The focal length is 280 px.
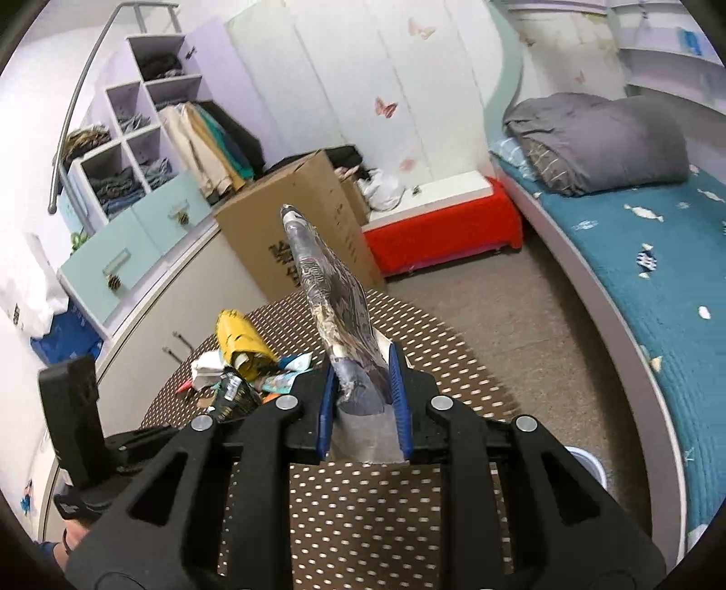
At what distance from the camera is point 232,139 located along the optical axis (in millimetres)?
1120

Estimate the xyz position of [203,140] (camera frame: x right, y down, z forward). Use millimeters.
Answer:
(-745, -644, 1021)

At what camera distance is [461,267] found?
144.7cm

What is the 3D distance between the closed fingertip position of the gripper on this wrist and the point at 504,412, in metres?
0.14

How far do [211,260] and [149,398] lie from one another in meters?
0.59

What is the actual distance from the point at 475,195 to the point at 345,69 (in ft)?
3.15

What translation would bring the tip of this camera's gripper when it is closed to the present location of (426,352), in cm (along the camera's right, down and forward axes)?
(6.2, 3.6, 14.3)

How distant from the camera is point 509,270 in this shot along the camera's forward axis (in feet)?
4.17

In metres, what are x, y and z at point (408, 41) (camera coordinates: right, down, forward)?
(0.227, -1.238, 1.043)

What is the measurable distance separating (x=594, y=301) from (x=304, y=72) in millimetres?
1662

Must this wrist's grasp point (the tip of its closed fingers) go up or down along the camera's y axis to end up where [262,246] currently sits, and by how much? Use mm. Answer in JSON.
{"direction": "up", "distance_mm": 173}

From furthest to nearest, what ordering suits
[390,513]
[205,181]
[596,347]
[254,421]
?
[205,181], [596,347], [390,513], [254,421]

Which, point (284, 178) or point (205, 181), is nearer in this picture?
point (284, 178)

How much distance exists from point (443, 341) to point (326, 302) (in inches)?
7.68

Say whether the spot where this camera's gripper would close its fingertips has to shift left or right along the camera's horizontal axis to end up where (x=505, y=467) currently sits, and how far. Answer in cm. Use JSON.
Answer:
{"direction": "right", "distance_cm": 3.9}

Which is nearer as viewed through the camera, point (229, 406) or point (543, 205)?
point (229, 406)

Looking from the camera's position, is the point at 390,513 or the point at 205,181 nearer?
the point at 390,513

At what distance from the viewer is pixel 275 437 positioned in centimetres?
6.4

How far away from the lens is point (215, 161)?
3.474ft

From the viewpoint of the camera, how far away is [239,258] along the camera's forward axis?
3.681ft

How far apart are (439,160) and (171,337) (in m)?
1.54

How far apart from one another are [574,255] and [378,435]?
87.2 cm

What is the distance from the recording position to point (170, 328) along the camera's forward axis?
75.0 cm

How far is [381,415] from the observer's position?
0.10 meters

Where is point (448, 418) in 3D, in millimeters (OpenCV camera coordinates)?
(24, 39, 70)

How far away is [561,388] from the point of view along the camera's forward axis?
0.73 meters

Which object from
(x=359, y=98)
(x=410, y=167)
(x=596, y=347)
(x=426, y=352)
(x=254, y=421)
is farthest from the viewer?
(x=410, y=167)
